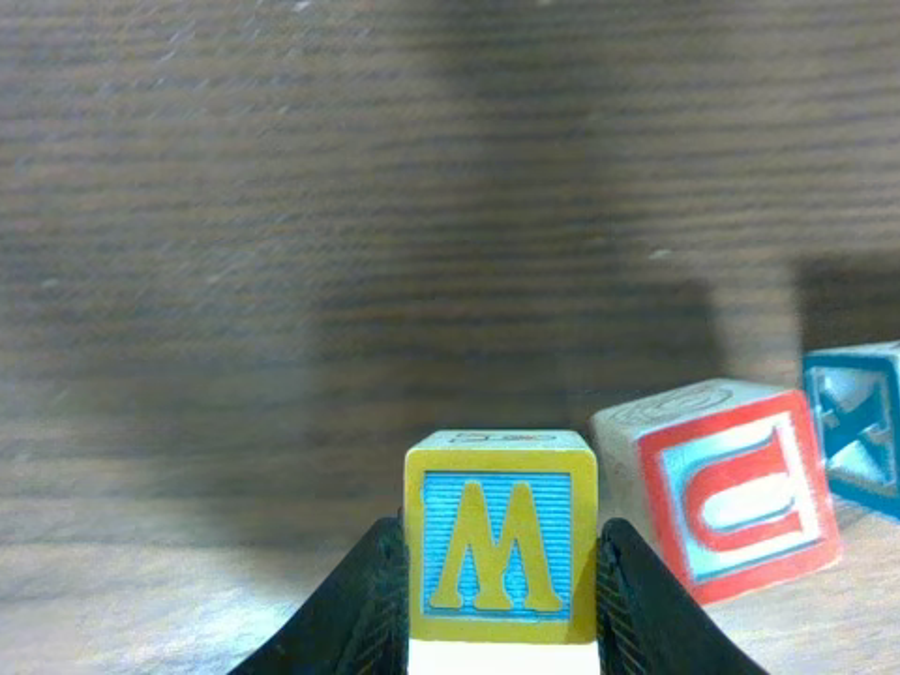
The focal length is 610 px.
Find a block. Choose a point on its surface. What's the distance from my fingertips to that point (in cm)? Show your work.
Where the fingertips would meet: pixel (494, 554), depth ≈ 9.5 cm
Block: pixel (501, 486), depth ≈ 8.6 cm
Forward = object depth − fingertip depth = 8.6 − 9.5 = -0.9 cm
Right of the fingertips ≈ 0.1 cm
Down from the fingertips ≈ -1.3 cm
Distance = √(forward² + right² + down²) = √((-0.9)² + 0.1² + (-1.3)²) = 1.6 cm
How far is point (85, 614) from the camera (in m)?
0.119
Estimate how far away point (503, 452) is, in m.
0.087
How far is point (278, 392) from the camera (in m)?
0.122
